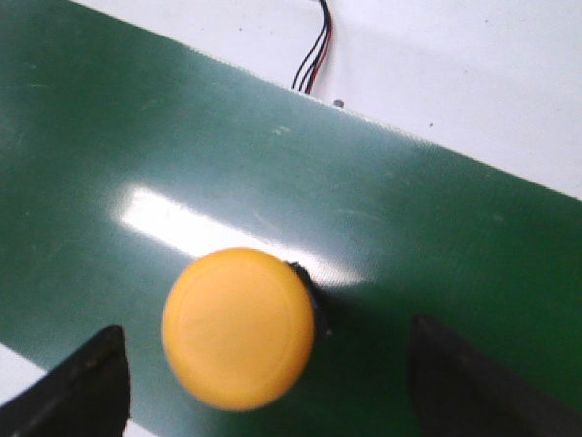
end effector advance needed to reach the yellow button = 10mm.
the yellow button L-R distance from jaws = 9mm to the left.
